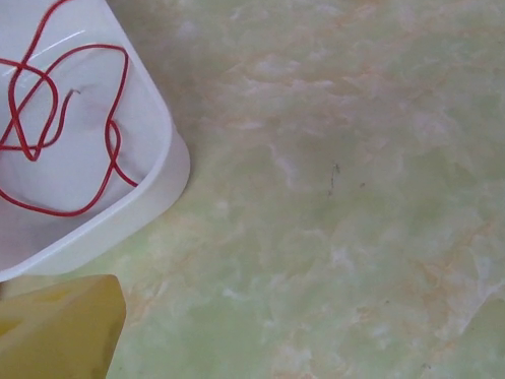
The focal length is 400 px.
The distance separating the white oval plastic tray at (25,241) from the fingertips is 0.300 metres.
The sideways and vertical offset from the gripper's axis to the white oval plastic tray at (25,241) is 0.218 metres to the left and 0.124 metres down.
